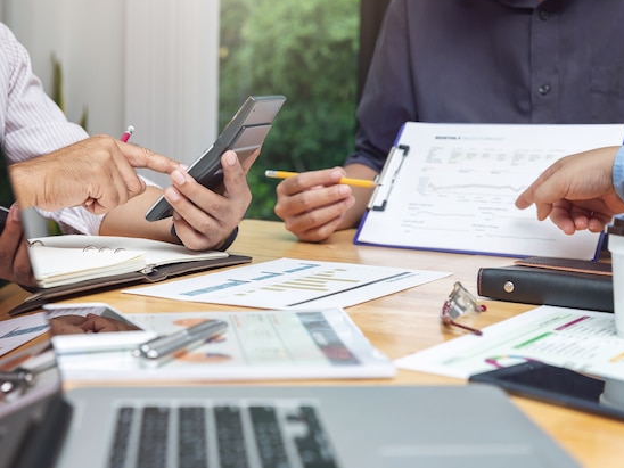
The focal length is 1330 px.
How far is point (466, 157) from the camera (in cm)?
163.4
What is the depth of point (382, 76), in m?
1.99
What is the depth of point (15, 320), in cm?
99.9
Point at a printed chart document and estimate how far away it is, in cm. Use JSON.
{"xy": [244, 350], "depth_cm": 102.4}
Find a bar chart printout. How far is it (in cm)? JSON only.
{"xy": [293, 284], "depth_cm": 129.6}
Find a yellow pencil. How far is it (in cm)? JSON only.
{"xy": [341, 181], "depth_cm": 162.0}
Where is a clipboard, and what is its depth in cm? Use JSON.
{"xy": [477, 188], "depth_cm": 160.2}
